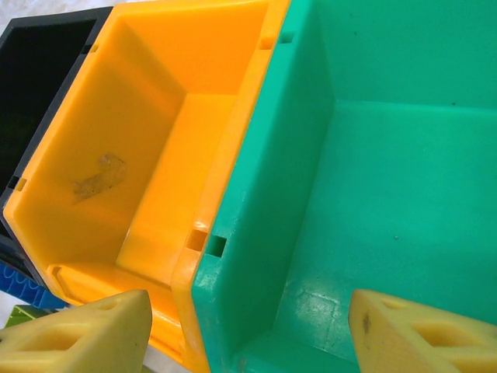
To drag the black bin at [39, 78] toward the centre of the photo, which way should it be pulled, right or left?
right

The green bin at [388, 194] sits toward which compass direction, west or east, if this photo was taken with the camera level and looking north?
east

Should a centred tool travel towards or away from the right side of the frame to grab the black bin at [39, 78]?
away from

